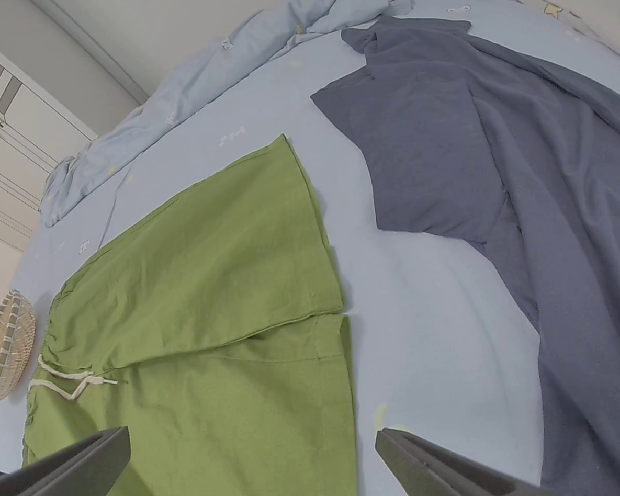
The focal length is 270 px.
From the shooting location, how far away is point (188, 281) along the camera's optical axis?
0.231m

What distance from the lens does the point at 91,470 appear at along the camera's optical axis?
42 mm

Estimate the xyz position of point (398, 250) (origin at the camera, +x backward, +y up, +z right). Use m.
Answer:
(-0.214, -0.001, 0.069)

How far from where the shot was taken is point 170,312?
0.696ft

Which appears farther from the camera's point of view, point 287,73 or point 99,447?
point 287,73

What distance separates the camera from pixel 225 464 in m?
0.150

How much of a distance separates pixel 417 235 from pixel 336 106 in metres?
0.222

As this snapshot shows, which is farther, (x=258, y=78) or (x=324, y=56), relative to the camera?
(x=258, y=78)

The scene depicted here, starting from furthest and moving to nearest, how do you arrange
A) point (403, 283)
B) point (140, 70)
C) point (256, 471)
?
point (140, 70) > point (403, 283) > point (256, 471)

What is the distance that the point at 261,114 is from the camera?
0.433 meters

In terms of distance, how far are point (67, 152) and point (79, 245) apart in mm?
1025

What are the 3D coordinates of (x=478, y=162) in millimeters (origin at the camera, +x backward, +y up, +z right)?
(-219, 75, 143)

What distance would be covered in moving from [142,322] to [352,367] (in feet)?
0.641

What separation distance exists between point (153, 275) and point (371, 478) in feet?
0.974

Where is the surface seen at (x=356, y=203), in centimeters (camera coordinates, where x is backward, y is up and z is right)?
(-25.5, 4.0, 4.3)

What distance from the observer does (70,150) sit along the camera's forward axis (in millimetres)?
1037

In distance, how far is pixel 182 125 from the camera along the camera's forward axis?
581mm

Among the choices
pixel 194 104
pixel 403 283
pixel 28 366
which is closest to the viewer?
pixel 403 283

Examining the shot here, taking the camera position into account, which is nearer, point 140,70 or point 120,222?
point 120,222

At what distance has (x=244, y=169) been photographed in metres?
0.343

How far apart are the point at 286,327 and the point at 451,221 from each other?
148mm

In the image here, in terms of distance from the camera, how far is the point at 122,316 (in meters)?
0.270

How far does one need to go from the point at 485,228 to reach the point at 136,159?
731mm
